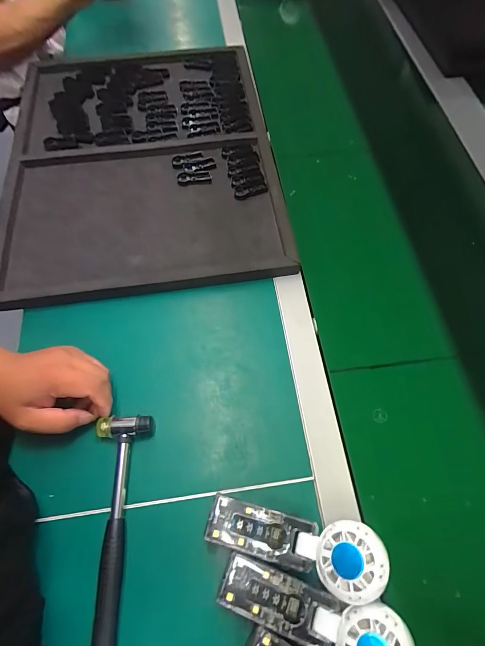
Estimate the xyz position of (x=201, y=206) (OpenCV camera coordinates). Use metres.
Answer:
(-0.064, -0.182, 0.541)

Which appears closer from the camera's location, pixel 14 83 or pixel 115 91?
pixel 115 91

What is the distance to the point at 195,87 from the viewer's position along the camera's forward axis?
66.1 cm

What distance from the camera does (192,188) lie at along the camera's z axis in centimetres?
55.9

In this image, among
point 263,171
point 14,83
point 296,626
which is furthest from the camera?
point 14,83

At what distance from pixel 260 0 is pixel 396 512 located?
3.868ft

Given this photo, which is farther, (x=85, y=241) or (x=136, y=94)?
(x=136, y=94)

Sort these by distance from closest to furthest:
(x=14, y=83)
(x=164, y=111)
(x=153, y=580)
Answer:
(x=153, y=580) < (x=164, y=111) < (x=14, y=83)

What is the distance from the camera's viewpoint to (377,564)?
0.28 m

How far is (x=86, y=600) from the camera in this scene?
1.069 ft

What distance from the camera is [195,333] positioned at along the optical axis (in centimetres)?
45.1

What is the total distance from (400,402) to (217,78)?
68.7 centimetres

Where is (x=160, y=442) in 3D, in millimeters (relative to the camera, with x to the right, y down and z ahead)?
(-95, 139, 389)

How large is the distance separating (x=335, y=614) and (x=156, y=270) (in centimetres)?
43.0

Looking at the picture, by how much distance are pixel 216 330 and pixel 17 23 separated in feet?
2.05

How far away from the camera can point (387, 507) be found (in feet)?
1.75

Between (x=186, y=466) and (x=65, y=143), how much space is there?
1.887 ft

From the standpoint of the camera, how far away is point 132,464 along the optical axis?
1.237 feet

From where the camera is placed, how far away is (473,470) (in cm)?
49.6

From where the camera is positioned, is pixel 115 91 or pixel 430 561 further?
pixel 115 91

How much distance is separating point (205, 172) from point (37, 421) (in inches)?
17.20

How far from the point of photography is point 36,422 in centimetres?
35.7

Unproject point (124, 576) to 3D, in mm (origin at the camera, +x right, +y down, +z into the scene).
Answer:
(-119, 256, 336)
